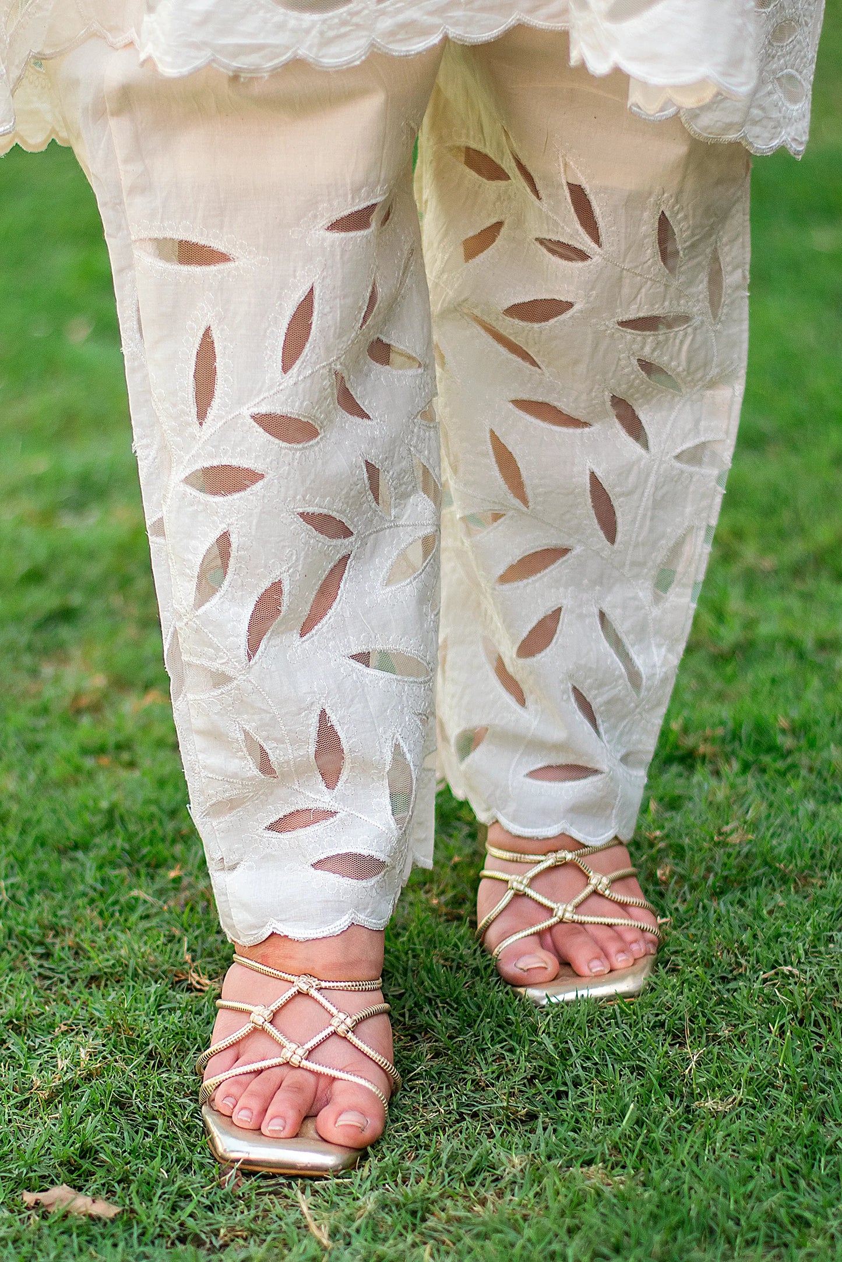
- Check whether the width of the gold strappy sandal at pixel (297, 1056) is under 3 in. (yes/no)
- No
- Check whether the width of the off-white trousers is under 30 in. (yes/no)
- Yes
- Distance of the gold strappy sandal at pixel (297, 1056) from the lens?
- 43.3 in
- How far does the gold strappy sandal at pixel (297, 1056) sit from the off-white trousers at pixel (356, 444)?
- 14.0 in
